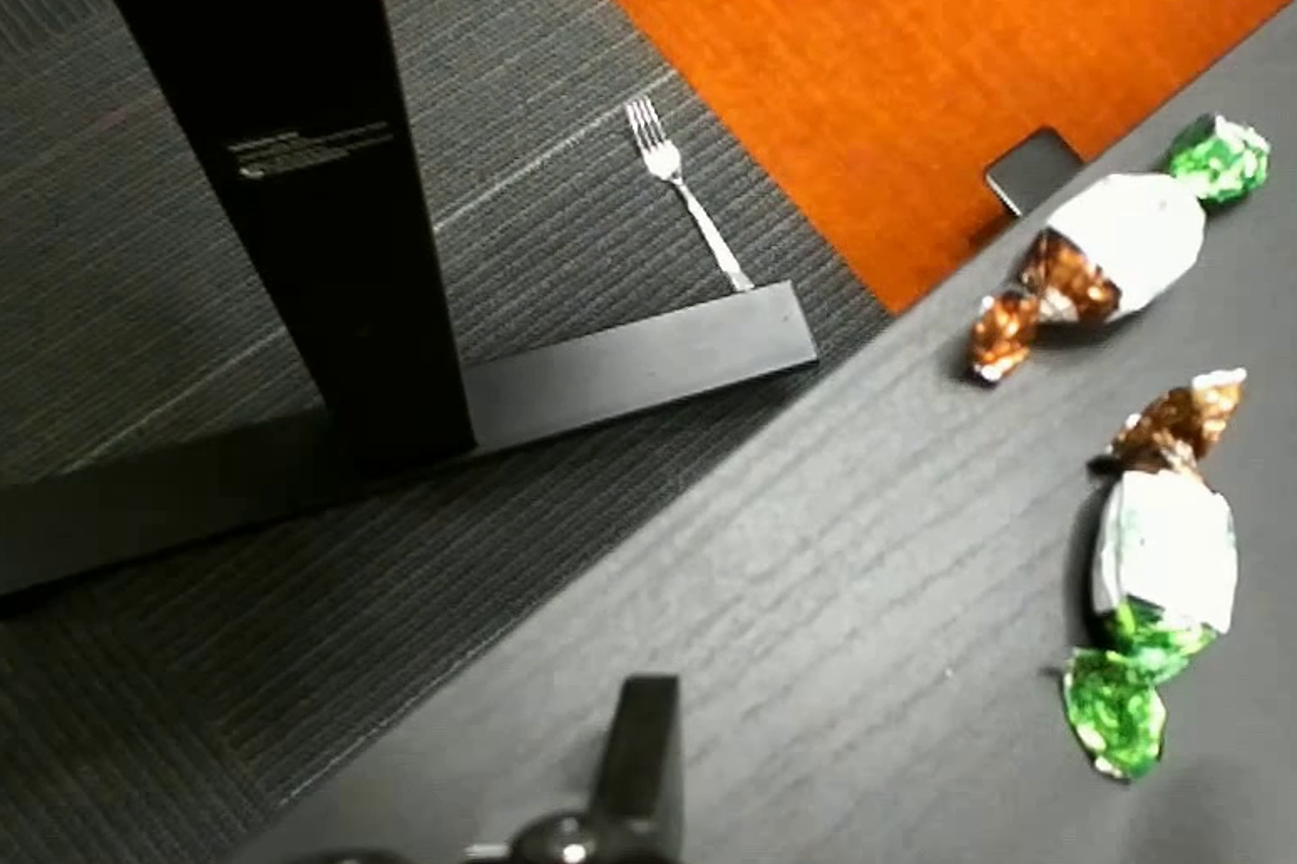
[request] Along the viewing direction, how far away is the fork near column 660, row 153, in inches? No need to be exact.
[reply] 41
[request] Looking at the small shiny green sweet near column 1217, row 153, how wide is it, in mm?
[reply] 16
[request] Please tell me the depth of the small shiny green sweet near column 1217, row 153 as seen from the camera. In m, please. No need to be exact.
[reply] 0.21
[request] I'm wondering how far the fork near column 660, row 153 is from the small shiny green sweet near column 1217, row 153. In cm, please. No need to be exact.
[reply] 89
